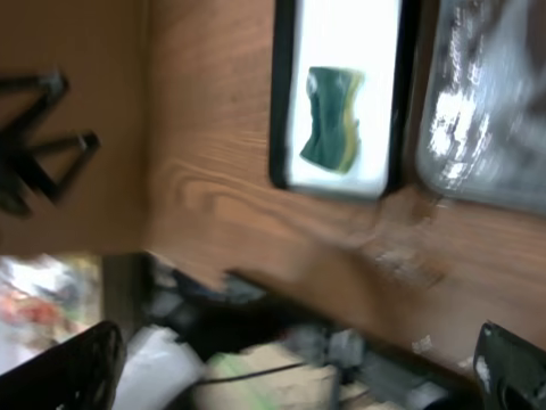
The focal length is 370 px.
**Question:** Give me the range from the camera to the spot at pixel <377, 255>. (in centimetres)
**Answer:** That's 40.2 cm.

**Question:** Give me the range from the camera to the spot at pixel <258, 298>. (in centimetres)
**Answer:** That's 53.3 cm.

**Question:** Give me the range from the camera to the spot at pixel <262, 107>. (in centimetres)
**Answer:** That's 54.9 cm.

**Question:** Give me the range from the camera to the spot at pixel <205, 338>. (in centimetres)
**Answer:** That's 41.0 cm.

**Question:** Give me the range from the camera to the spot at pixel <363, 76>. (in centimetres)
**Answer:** That's 39.8 cm.

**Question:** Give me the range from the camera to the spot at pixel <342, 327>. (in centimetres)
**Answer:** That's 44.5 cm.

